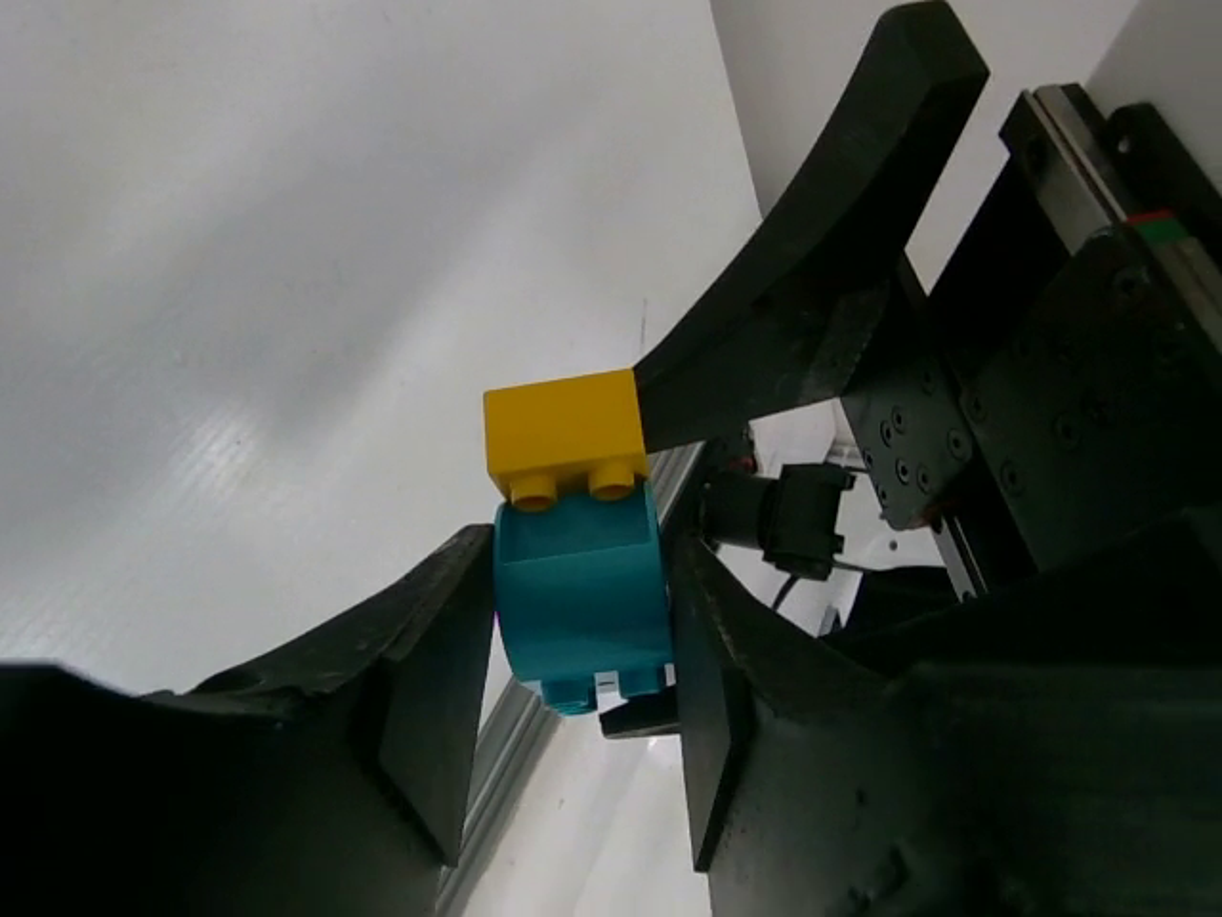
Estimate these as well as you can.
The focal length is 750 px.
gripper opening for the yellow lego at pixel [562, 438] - 3.1 cm.
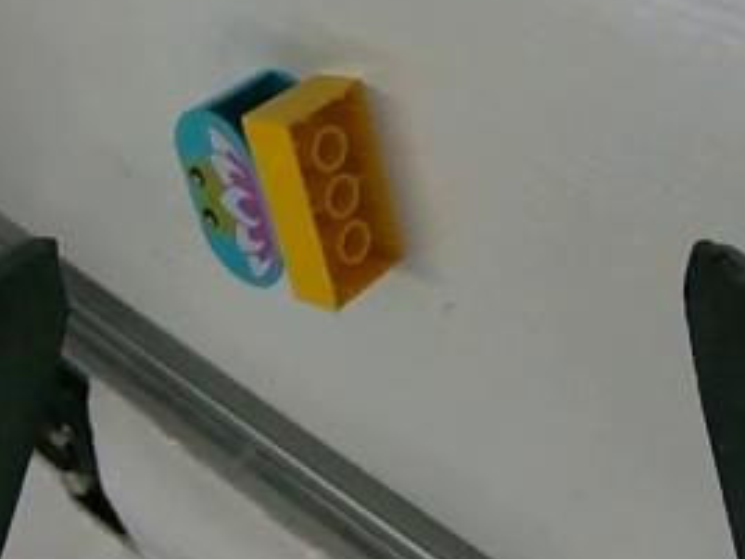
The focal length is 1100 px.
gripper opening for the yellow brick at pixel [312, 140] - 3.7 cm.
